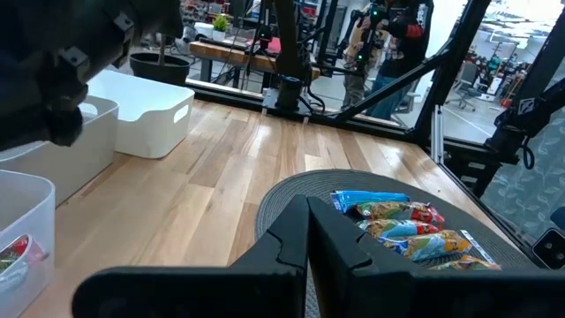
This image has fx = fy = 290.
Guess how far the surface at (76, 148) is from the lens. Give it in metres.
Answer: About 0.308m.
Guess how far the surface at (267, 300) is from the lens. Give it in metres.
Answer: About 0.035m.
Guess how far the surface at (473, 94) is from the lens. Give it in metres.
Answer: About 3.462m.
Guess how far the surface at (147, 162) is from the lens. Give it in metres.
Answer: About 0.418m.
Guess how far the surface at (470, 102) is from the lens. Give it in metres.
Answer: About 3.425m.
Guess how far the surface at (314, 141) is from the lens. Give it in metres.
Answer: About 0.640m.
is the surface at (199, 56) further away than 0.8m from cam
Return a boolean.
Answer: True
